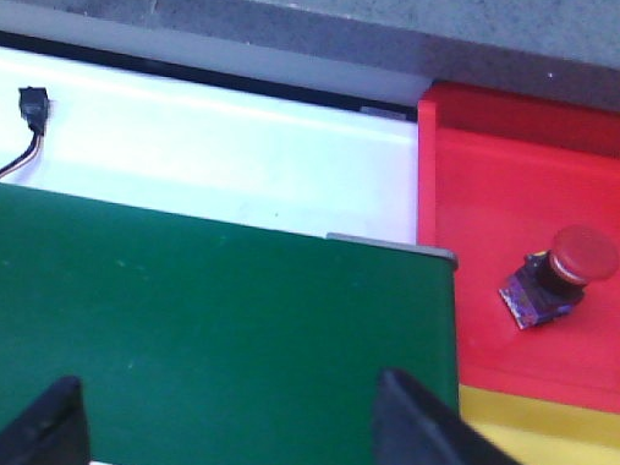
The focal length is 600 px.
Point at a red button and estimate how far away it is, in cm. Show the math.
Position in the image: (585, 256)
Opposite edges: (585, 226), (585, 283)
Apparent size = 283 − 226 = 57 px
Physical size ≈ 3.4 cm
Distance = focal length × physical size ÷ apparent size = 600 × 3.4 ÷ 57 = 35.8 cm
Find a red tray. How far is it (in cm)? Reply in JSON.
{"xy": [516, 169], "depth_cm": 48.2}
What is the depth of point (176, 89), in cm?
49.9
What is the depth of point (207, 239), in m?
0.349
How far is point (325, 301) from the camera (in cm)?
33.5
